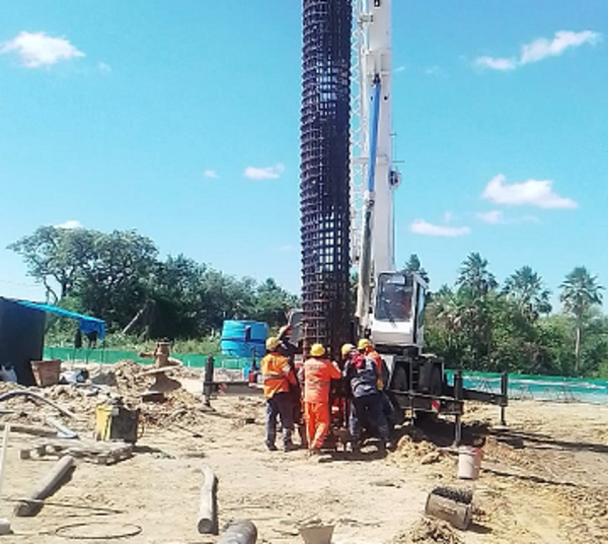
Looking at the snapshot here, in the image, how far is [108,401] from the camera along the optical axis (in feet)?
36.2

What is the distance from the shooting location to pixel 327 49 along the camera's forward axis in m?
12.3

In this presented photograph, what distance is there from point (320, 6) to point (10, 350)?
14.7 metres

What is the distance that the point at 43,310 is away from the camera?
24.0m

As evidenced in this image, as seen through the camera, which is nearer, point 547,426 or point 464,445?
point 464,445

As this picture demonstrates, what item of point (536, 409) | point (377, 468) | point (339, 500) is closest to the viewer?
point (339, 500)

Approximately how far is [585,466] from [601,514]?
4.27 meters

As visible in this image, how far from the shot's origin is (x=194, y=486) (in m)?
8.18

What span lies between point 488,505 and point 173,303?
60.8m

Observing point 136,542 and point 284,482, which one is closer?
point 136,542

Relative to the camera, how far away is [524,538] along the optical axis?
22.6 feet

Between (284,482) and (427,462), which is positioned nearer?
(284,482)

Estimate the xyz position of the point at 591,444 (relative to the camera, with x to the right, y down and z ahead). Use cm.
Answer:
(593, 355, 1569)

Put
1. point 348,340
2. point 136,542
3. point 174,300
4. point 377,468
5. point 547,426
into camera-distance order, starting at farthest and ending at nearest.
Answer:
1. point 174,300
2. point 547,426
3. point 348,340
4. point 377,468
5. point 136,542

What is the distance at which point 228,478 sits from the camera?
8852mm

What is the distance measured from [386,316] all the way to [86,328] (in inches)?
697

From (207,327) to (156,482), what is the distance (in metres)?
63.2

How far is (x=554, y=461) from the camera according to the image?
12.6 m

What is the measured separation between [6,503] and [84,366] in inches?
953

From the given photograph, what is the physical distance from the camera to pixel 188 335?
2630 inches

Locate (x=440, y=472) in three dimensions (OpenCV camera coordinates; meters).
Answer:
(1.76, 2.58, 9.80)

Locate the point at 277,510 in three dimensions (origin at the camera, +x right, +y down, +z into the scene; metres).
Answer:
(-0.25, 2.25, 7.18)

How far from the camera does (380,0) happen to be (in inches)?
594
